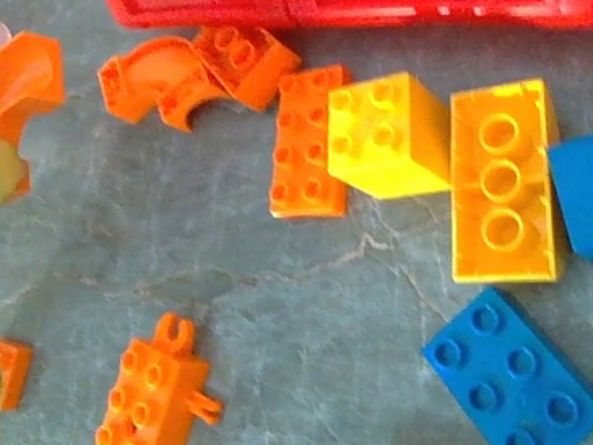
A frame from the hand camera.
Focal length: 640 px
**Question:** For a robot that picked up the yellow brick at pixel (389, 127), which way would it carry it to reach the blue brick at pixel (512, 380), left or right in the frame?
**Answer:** right

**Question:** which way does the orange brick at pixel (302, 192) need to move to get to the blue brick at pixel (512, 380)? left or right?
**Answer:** right

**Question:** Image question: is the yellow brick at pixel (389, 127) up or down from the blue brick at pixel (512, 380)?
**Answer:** up

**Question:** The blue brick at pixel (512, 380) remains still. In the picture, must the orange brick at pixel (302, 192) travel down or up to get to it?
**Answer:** down

